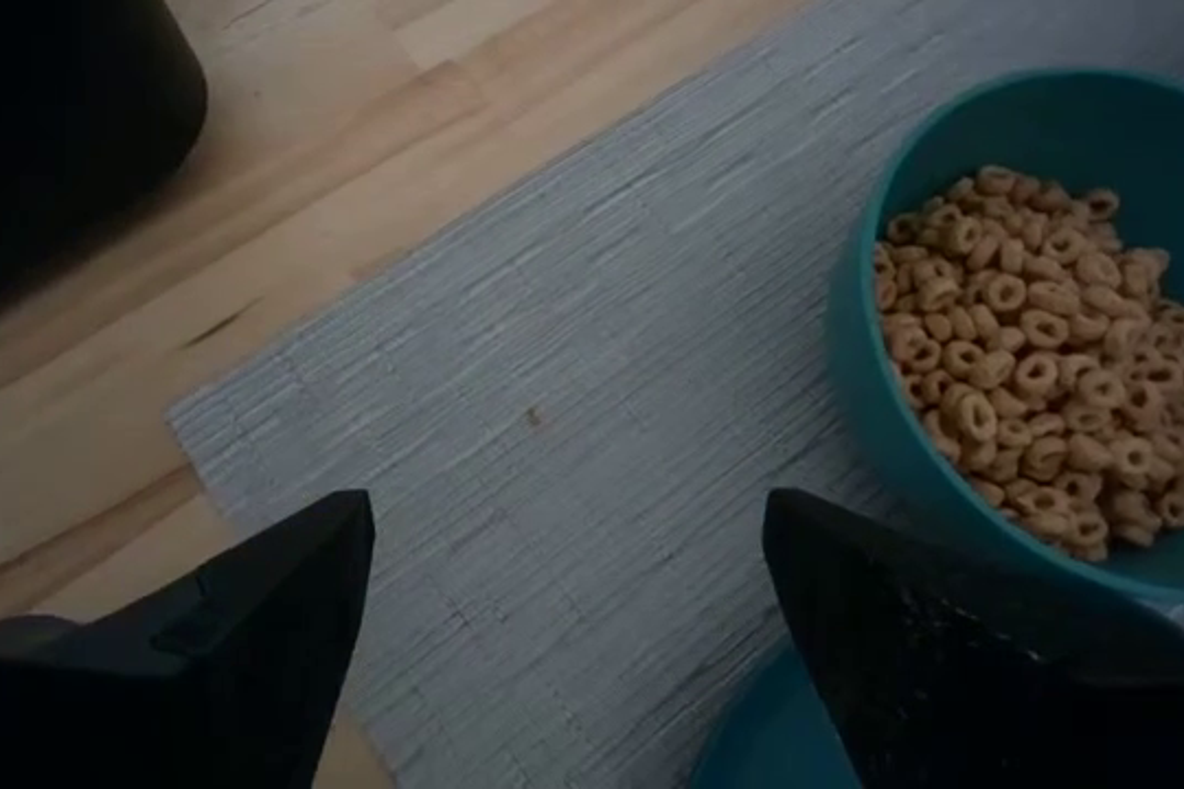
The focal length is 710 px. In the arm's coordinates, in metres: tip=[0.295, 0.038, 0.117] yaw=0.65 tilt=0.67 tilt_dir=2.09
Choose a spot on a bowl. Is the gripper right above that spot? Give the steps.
Bowl: pixel (1088, 130)
Going straight down, the gripper lands at: (510, 578)
Error right in the picture ≈ 0.167 m
Error up in the picture ≈ 0.126 m
Picture right, in the arm's axes = (cos(yaw), sin(yaw)) = (cos(0.65), sin(0.65)) = (0.796, 0.605)
Picture up, in the arm's axes = (-sin(yaw), cos(yaw)) = (-0.605, 0.796)
Move = error right * picture right + error up * picture up = 0.167 * (0.796, 0.605) + 0.126 * (-0.605, 0.796) = (0.057, 0.201) m
New position = tip + move = (0.295, 0.038) + (0.057, 0.201) = (0.352, 0.239) m
Length of the move = sqrt(0.057^2 + 0.201^2) = 0.209 m
Lined up (within 0.02 m)? 0.209 >= 0.02, so no
